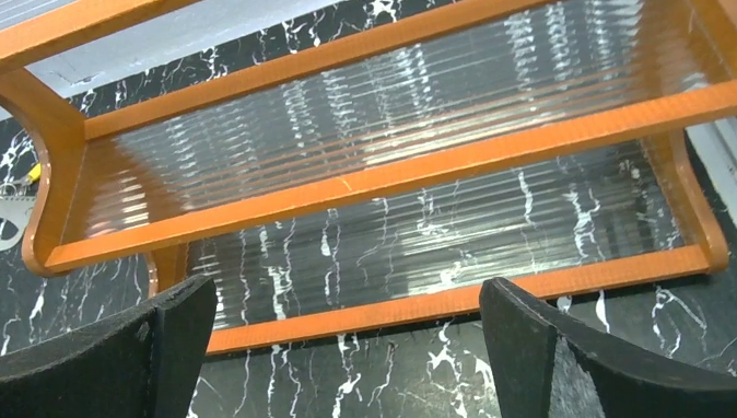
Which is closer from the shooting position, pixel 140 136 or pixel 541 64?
pixel 541 64

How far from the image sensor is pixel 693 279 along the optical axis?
14.14 inches

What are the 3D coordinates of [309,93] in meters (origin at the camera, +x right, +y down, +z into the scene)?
(-0.044, -0.088, 0.365)

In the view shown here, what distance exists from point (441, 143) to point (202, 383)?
0.322 m

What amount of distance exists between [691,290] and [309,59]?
34.2 cm

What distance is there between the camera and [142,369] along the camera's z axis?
0.325 feet

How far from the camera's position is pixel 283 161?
1.122 ft

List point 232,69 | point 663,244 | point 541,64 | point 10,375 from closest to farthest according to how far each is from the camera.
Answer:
point 10,375
point 541,64
point 663,244
point 232,69

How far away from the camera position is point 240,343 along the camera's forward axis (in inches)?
16.64

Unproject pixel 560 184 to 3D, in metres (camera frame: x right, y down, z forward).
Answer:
(0.174, -0.022, 0.429)

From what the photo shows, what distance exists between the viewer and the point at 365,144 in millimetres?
327

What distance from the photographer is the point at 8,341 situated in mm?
545

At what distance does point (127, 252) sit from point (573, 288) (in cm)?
33.6

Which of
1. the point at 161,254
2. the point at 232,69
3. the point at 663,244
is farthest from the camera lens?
the point at 232,69

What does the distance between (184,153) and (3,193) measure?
0.490 meters

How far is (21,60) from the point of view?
0.241 meters

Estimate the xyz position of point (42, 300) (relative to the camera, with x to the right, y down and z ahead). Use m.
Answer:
(-0.390, 0.109, 0.559)

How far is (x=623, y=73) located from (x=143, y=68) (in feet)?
2.194

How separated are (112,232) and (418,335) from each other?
10.18 inches

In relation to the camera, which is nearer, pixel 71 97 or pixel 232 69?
pixel 232 69

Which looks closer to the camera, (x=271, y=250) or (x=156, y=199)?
(x=156, y=199)

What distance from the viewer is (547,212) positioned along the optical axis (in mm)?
420

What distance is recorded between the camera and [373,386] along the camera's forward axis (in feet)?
1.293
